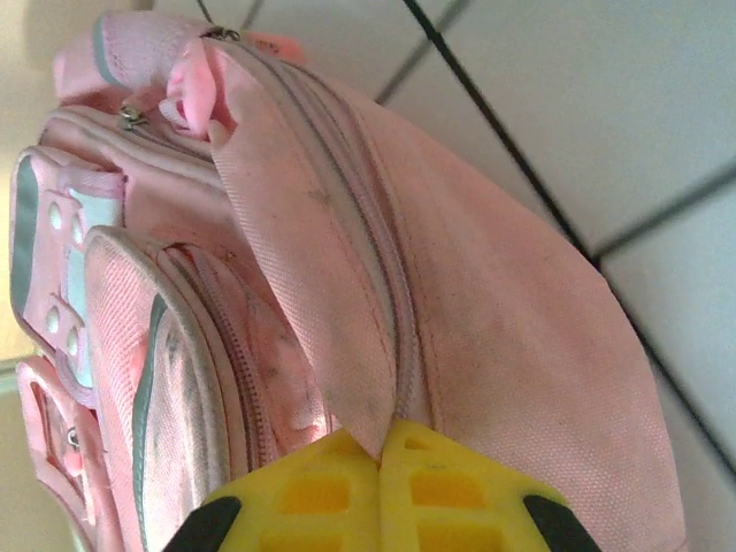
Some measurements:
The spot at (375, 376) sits 3.3 inches from the camera.
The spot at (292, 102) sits 4.3 inches from the camera.
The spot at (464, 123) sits 6.6 inches from the camera.
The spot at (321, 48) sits 8.3 inches from the camera.
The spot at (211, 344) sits 4.6 inches from the camera.
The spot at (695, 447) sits 5.1 inches from the camera.
